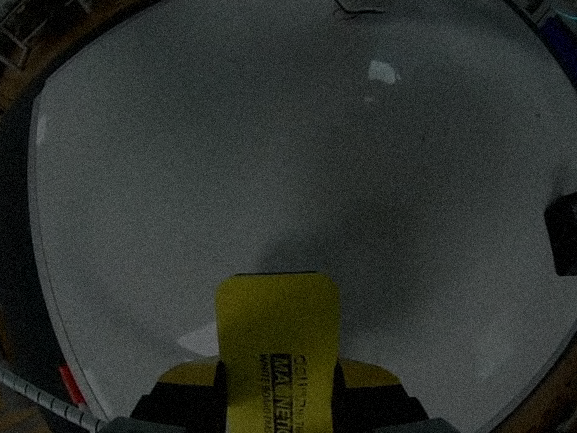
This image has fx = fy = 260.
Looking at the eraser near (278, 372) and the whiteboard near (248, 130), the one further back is the whiteboard.
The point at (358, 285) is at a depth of 6in.
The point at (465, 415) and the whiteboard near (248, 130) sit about 11in from each other.
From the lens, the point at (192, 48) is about 8in away.
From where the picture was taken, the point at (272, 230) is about 6in away.
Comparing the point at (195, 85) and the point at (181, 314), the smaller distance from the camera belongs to the point at (181, 314).
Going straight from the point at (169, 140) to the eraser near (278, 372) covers 7in.
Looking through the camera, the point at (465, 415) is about 5in away.
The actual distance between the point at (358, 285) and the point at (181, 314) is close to 5in.
